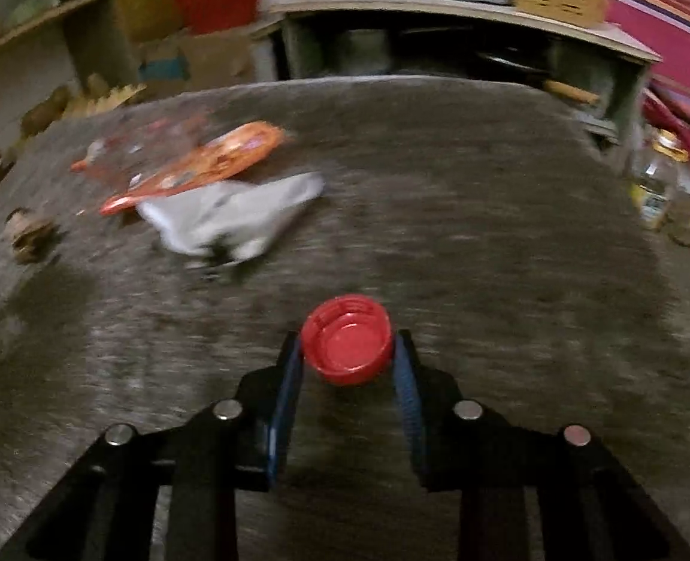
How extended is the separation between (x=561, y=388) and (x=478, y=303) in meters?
0.060

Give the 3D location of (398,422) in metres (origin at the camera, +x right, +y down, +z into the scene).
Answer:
(0.022, 0.058, 0.142)

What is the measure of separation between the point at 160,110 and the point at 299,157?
0.218m

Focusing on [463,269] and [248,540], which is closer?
[248,540]

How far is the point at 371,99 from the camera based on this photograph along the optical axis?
1.074 ft

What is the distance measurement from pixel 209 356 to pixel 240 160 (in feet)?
0.501

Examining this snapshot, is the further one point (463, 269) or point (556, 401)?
point (463, 269)

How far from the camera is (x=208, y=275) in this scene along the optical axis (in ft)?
0.665

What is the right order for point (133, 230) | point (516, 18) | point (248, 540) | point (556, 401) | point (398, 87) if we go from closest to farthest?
point (248, 540)
point (556, 401)
point (133, 230)
point (398, 87)
point (516, 18)

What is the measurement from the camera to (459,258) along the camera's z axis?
19.4 cm

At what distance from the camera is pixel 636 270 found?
0.558ft

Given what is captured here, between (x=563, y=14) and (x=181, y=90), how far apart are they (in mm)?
795

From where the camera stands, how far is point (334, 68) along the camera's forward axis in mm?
768

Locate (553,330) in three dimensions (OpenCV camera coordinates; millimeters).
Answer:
(101, 26, 159)

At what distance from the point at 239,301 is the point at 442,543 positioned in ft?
0.491

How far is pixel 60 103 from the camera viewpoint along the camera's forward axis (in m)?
0.630

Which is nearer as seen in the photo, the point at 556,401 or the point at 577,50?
the point at 556,401

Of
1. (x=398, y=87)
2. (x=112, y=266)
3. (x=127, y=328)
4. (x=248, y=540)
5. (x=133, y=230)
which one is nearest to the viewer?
(x=248, y=540)

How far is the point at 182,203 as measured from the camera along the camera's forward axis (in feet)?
0.697

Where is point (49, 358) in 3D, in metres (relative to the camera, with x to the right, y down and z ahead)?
(-0.181, 0.054, 0.170)

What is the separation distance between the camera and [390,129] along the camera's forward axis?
28.8 centimetres

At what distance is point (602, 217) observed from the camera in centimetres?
20.0

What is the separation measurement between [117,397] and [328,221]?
15.8cm
